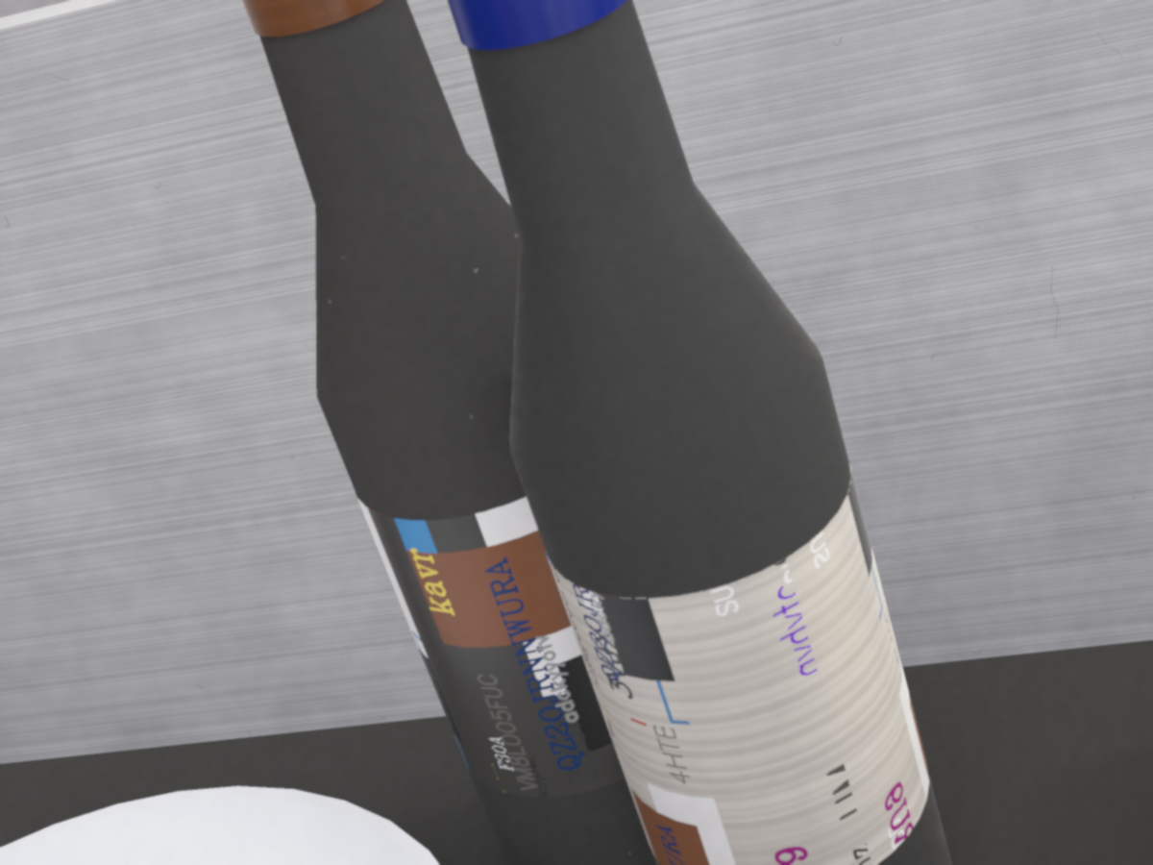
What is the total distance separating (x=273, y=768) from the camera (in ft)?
1.728

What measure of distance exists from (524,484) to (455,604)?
2.23 inches

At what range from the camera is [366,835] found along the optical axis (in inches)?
15.93

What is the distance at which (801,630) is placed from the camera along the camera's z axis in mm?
343

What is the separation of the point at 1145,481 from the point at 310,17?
1.788 ft

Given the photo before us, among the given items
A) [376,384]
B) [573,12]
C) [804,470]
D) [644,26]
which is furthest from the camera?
[644,26]

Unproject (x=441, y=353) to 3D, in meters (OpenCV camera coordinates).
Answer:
(-0.026, -0.015, 0.368)

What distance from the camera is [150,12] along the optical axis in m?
0.770

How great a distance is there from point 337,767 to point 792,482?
22.9cm

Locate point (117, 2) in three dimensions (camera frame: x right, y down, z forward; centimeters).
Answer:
(-18.7, -17.5, 77.0)

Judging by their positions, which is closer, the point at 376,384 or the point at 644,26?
the point at 376,384

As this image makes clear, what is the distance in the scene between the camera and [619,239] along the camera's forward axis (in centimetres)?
31.7

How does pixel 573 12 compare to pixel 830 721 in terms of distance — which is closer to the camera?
pixel 573 12

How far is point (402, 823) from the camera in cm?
49.0

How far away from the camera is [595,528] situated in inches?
13.12

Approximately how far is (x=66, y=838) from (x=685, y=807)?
15.5 cm

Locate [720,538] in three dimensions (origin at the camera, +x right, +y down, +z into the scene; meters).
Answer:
(0.025, 0.018, 0.330)

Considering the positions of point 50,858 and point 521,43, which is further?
point 50,858

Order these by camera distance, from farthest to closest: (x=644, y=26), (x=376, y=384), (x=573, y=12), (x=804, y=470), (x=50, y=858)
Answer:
(x=644, y=26) → (x=50, y=858) → (x=376, y=384) → (x=804, y=470) → (x=573, y=12)

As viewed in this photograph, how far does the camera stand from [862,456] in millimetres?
818

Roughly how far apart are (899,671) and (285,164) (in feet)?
1.603

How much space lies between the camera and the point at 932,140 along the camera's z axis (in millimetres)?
736

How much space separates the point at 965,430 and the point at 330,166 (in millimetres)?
490
